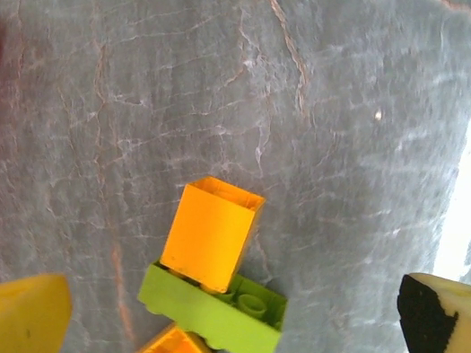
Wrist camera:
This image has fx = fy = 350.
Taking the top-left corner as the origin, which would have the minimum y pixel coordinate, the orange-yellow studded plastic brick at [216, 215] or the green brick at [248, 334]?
the orange-yellow studded plastic brick
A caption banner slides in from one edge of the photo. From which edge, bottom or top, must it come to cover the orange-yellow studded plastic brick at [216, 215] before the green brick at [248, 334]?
top
